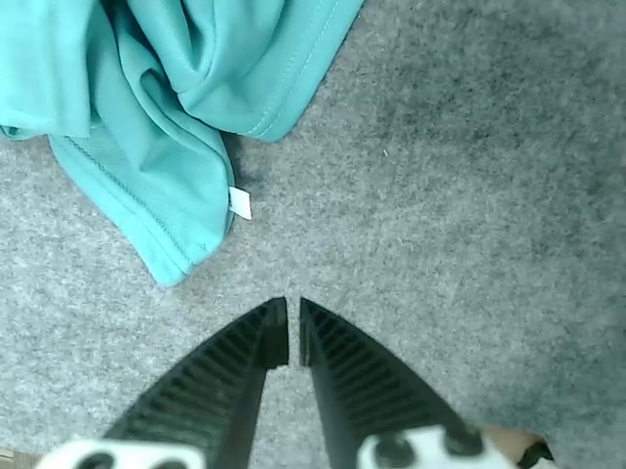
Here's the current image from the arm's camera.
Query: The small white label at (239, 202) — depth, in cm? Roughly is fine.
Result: Close to 21 centimetres.
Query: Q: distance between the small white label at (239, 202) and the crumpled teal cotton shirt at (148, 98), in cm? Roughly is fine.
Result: I'd say 6 centimetres.
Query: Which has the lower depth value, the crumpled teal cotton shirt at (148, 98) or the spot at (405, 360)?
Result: The crumpled teal cotton shirt at (148, 98).
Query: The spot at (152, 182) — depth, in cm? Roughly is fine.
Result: About 20 centimetres from the camera.
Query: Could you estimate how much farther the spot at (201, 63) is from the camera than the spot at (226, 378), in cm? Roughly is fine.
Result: About 7 centimetres.
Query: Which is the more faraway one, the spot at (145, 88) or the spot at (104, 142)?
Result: The spot at (104, 142).
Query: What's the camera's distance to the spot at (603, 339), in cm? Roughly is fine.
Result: 23 centimetres from the camera.
